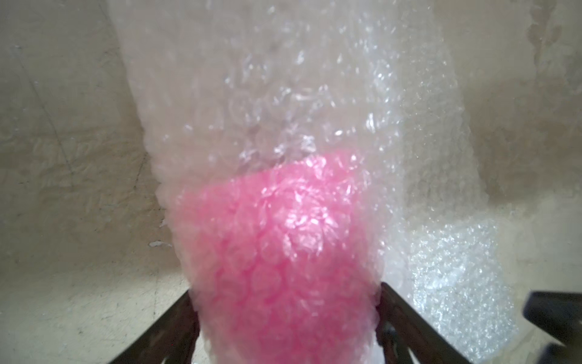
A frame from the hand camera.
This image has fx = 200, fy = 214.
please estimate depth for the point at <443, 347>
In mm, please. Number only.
61
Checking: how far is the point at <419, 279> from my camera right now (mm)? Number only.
169
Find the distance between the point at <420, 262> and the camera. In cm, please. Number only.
17.0
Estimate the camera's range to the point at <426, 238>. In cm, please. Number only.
17.1
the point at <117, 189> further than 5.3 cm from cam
yes
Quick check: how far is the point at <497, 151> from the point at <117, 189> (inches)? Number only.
12.0
